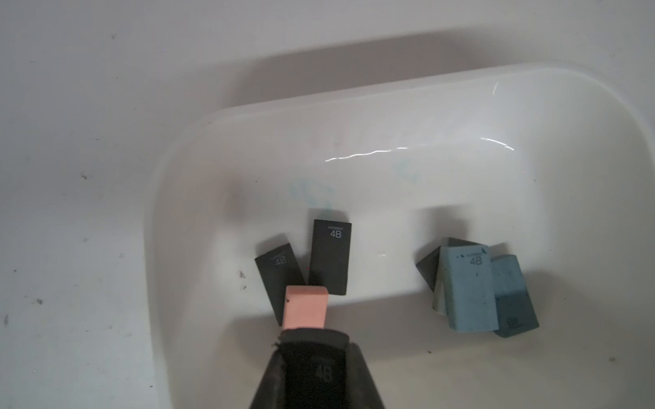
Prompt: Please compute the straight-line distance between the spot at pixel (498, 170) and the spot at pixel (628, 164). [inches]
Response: They're about 2.4 inches apart.

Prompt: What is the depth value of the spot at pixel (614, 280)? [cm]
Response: 15.9 centimeters.

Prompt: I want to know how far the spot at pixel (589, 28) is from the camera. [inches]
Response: Looks like 8.6 inches.

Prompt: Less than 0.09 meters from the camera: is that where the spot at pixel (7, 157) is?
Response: Nope

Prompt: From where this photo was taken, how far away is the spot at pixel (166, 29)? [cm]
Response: Roughly 19.9 centimeters from the viewpoint.

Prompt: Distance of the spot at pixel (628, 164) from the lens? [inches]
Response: That's 5.8 inches.

